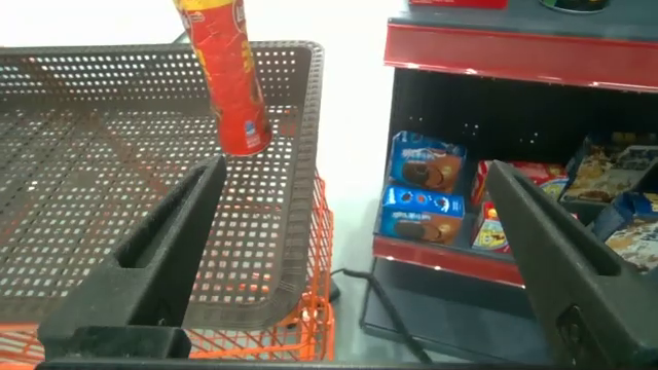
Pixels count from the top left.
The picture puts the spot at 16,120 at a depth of 45.1 centimeters.
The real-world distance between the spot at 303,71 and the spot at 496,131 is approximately 45.4 centimeters.
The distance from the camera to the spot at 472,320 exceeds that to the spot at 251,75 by 63.6 centimeters.
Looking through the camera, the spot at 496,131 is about 68.4 centimeters away.
